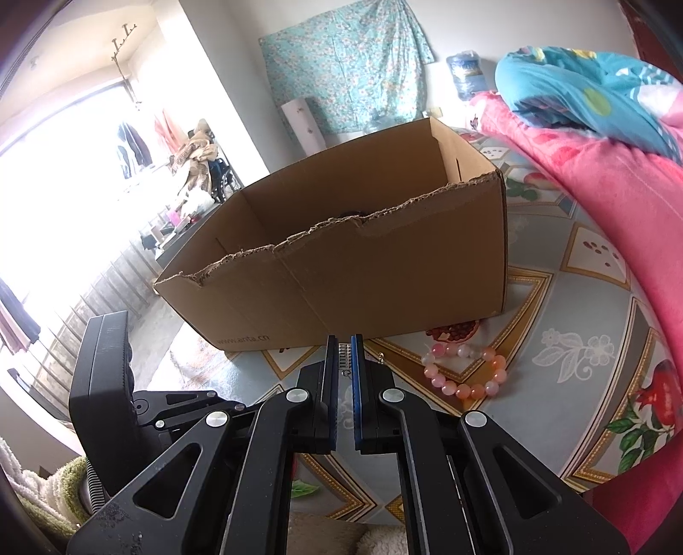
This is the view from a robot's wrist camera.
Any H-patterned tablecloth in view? No.
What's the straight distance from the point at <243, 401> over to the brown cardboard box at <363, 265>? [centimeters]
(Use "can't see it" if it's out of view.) 16.7 cm.
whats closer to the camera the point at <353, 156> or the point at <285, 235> The point at <353, 156>.
